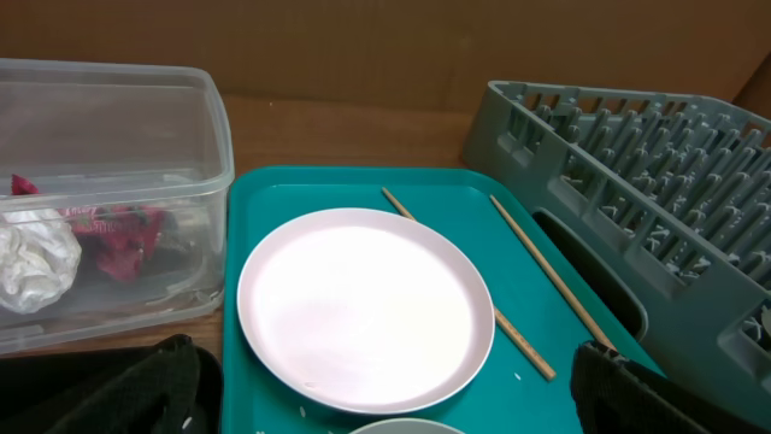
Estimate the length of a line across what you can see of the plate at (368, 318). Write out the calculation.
Actual span ≈ 18.0 cm
Edge pixels: (242, 270), (488, 352)
Span in the image = √((488 - 242)² + (352 - 270)²) = 259 px
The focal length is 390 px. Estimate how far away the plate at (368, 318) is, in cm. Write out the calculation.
Depth = focal length × actual span / span in the image = 390 × 18.0 / 259 = 27.1 cm
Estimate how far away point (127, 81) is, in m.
0.319
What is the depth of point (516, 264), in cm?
37.0
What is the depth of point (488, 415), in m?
0.248
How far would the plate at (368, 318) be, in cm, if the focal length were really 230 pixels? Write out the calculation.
Depth = focal length × actual span / span in the image = 230 × 18.0 / 259 = 16.0 cm
